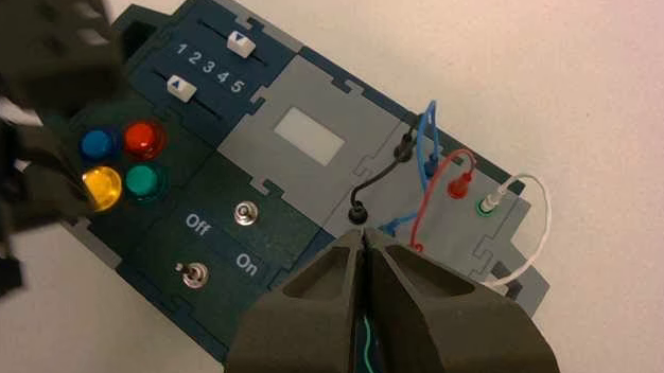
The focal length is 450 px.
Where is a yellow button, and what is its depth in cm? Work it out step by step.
Location: (101, 185)
Edge pixels: (96, 166), (112, 207)
Apparent size = sqrt((112 - 96)^2 + (207 - 166)^2) = 44 px
Real size: about 3.2 cm
Depth = focal length * real size / apparent size = 450 * 3.2 / 44 = 32.7 cm
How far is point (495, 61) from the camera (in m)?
0.447
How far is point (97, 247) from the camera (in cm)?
31.6
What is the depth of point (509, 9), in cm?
46.5
